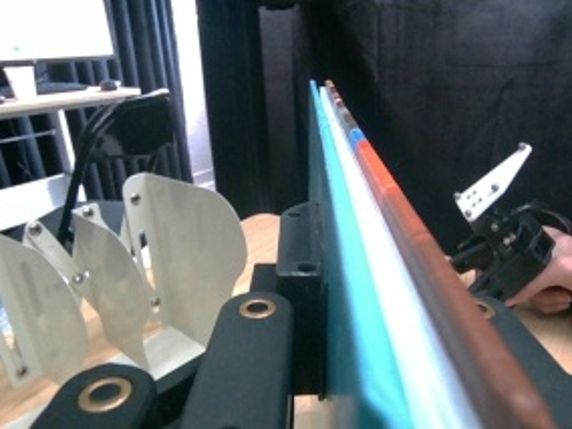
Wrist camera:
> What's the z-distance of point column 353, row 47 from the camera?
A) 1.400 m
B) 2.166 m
A)
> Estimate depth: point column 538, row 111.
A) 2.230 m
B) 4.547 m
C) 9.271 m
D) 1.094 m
D)
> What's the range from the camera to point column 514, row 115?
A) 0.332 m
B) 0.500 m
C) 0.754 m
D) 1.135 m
D)
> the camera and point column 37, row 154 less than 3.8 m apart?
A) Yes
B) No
A)
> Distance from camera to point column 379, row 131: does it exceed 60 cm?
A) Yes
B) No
A)
